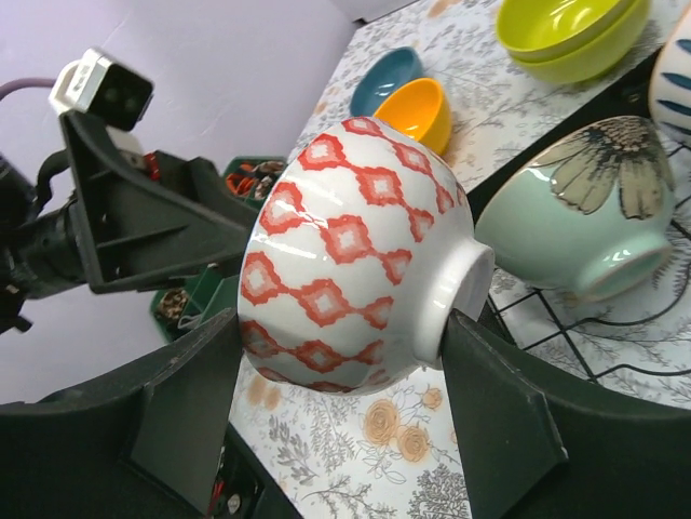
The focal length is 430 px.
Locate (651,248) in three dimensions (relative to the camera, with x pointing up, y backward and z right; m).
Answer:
(0.008, -0.213, 0.155)

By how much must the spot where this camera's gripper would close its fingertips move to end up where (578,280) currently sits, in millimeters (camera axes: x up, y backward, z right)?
(10, -82, 129)

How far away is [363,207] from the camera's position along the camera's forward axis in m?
0.126

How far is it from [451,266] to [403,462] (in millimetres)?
259

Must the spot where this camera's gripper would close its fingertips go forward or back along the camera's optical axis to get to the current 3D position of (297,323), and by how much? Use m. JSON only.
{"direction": "back", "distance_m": 0.020}

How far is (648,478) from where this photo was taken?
5.3cm

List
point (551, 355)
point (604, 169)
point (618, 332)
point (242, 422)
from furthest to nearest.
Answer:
point (242, 422) > point (551, 355) > point (618, 332) > point (604, 169)

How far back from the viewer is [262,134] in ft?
2.616

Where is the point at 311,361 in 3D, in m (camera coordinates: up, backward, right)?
(-0.031, -0.135, -0.011)

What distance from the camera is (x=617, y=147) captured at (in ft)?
0.693

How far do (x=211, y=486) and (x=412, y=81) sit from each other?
460 mm

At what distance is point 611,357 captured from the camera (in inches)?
10.59

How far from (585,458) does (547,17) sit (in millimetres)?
434

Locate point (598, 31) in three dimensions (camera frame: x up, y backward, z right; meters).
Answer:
(0.171, -0.309, 0.187)

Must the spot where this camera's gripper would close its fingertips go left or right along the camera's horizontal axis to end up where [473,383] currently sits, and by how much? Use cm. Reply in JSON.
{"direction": "right", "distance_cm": 3.5}

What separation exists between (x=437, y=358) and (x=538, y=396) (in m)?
0.070

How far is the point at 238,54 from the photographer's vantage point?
2.450 ft

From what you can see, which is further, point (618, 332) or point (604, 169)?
point (618, 332)

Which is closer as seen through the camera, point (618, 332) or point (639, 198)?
point (639, 198)

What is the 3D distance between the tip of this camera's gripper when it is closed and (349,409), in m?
0.288

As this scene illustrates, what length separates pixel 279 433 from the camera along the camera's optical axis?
46.8cm

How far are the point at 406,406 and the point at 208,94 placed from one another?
623 millimetres

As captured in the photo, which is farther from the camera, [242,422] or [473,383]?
[242,422]

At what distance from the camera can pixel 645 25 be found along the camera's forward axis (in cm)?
32.6

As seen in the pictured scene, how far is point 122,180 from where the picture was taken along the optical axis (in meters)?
0.230

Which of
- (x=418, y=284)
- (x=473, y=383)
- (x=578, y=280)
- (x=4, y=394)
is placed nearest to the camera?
(x=473, y=383)

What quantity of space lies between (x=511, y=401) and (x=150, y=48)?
2.523 ft
